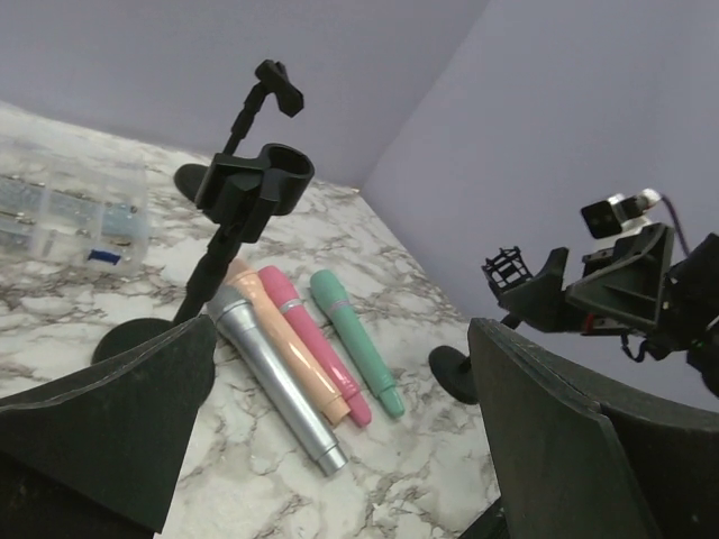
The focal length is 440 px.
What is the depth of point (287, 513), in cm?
38.9
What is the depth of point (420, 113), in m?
1.03
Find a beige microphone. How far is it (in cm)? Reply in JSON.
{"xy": [243, 277], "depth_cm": 52.6}
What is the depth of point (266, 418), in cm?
45.2
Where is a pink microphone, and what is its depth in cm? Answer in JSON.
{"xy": [281, 291], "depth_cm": 56.2}
